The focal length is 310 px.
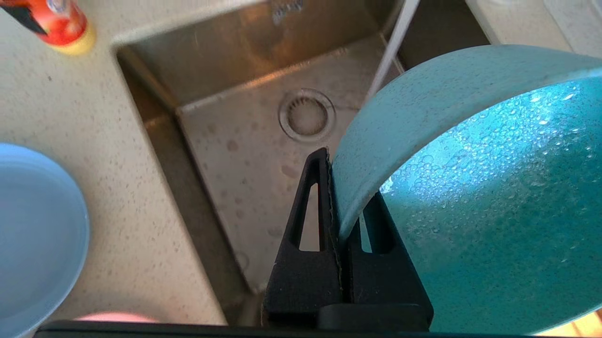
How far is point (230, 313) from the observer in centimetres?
36.4

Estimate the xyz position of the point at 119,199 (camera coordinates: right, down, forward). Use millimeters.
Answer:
(-204, 32, 335)

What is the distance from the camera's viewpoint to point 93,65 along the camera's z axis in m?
0.36

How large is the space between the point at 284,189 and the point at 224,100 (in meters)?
0.21

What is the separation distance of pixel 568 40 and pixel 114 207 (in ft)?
2.12

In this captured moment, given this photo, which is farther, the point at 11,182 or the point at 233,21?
the point at 233,21

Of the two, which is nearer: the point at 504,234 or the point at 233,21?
the point at 504,234

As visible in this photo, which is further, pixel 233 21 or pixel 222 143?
pixel 222 143

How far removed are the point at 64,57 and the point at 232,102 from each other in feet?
0.93

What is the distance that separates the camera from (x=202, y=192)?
547mm

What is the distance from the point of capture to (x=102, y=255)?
0.32 meters

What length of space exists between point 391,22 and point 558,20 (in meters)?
0.28

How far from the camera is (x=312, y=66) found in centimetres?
63.8

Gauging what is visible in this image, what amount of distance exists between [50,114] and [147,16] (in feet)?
0.55

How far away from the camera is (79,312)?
1.002 ft

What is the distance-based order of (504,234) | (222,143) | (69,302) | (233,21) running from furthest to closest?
(222,143)
(233,21)
(69,302)
(504,234)

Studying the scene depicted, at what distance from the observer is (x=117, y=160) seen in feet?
1.13

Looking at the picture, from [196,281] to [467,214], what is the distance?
0.916 feet

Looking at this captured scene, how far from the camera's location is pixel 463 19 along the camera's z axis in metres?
0.48

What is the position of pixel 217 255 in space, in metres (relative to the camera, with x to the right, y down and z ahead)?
(-0.125, 0.124, 0.446)

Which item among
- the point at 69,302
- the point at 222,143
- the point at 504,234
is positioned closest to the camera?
the point at 504,234

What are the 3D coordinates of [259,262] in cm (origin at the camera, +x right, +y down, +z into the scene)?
(-7.8, 16.5, 54.7)

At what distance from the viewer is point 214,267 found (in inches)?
15.35
